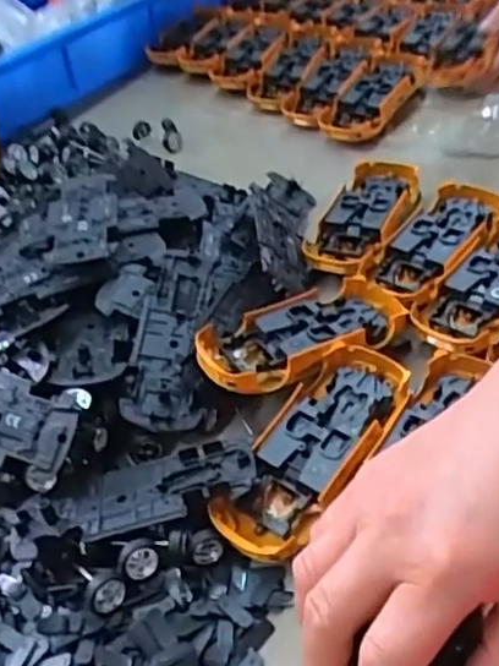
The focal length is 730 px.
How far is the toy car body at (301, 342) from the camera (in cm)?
44.4
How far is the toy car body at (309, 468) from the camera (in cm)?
39.4
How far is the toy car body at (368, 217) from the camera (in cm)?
55.3
